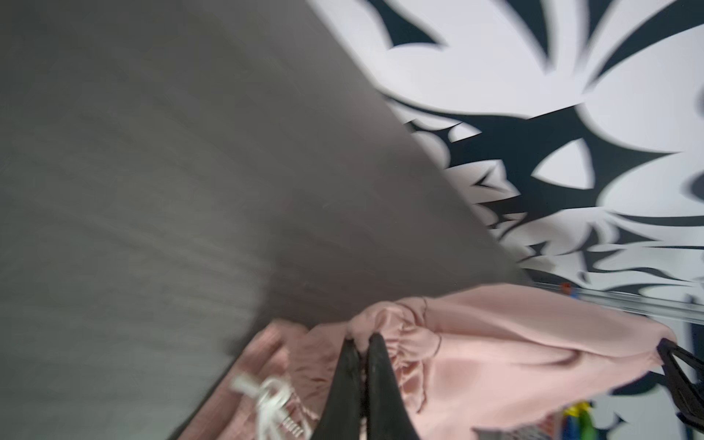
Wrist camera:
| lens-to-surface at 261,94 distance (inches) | 8.2 |
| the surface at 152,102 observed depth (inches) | 6.3 |
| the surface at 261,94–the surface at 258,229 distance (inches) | 4.2 |
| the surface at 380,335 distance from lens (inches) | 3.6 |
